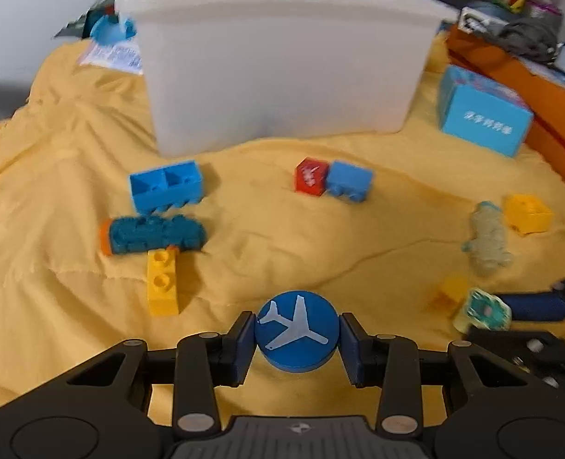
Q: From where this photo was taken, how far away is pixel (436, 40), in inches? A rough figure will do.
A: approximately 15 in
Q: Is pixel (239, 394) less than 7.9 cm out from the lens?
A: nope
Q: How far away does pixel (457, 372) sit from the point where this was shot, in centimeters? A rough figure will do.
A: approximately 7 cm
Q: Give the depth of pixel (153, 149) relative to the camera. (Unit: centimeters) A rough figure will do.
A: approximately 26 cm
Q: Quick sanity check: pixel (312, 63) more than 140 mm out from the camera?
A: yep
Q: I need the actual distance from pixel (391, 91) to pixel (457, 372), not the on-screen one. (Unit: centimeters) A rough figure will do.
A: approximately 26 cm
